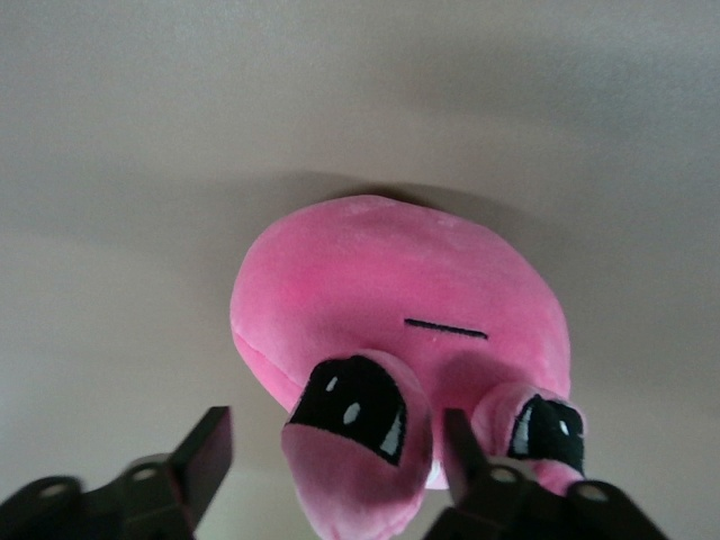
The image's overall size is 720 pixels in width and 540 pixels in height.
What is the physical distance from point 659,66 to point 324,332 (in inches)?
9.31

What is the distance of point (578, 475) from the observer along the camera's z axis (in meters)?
0.137

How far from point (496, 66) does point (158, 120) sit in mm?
204

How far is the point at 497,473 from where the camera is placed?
0.111m

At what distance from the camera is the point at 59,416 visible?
397 millimetres

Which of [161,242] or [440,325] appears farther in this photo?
[161,242]

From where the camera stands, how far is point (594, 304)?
12.39 inches

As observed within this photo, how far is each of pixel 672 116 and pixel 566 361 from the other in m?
0.169

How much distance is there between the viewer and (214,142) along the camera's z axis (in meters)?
0.271

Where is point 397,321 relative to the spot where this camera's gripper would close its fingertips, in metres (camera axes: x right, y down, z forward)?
(0.024, -0.044, 0.008)

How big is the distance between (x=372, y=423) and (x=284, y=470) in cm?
32.8

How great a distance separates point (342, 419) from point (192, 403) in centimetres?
29.1

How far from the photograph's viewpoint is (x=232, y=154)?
27.4 cm

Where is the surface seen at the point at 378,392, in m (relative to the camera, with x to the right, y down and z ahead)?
(0.005, 0.039, 0.143)

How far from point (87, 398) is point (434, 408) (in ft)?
1.169

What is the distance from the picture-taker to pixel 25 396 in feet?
1.267

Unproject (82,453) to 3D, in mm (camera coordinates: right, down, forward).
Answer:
(-274, 175, 421)

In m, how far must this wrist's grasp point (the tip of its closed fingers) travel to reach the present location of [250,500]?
0.343

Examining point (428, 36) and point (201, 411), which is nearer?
point (428, 36)

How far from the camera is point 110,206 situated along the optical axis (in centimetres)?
29.5

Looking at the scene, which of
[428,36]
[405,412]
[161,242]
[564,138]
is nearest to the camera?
[405,412]

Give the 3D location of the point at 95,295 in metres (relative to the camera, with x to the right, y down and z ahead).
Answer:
(-0.205, 0.016, 0.330)

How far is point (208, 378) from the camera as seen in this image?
1.200 ft

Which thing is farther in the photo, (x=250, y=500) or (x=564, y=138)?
(x=250, y=500)

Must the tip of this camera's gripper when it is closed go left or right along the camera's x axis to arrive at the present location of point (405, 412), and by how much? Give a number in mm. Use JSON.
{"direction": "right", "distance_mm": 24}

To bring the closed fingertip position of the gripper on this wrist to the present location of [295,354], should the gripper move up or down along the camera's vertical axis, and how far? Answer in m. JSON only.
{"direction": "up", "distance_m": 0.029}

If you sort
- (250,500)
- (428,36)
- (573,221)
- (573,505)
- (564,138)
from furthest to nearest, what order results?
(250,500)
(573,221)
(564,138)
(428,36)
(573,505)
